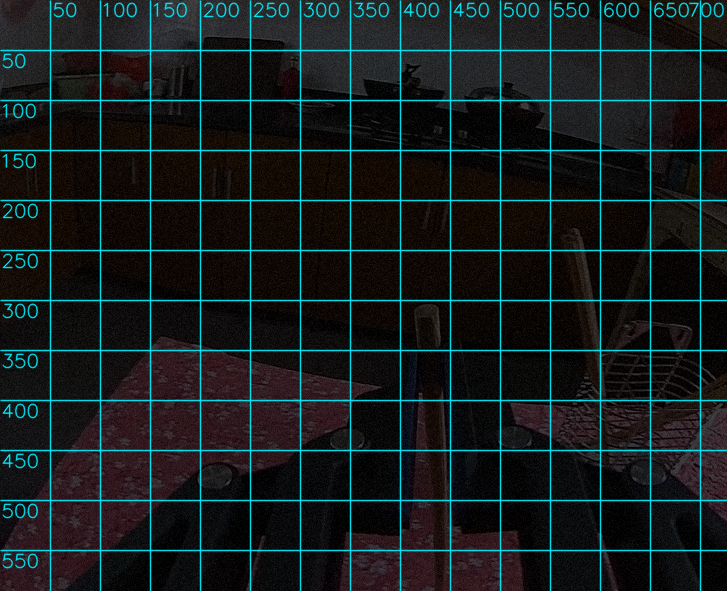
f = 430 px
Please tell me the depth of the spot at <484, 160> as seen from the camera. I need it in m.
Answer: around 1.28 m
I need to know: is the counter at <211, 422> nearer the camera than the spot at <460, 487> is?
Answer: no
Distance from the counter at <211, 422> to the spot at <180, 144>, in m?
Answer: around 1.27 m
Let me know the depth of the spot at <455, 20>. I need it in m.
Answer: around 1.54 m
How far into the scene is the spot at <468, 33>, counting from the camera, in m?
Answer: around 1.56 m
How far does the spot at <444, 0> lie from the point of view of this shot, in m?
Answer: around 1.50 m
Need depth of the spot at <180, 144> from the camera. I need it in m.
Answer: around 1.36 m
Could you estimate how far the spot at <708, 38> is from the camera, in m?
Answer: around 1.08 m
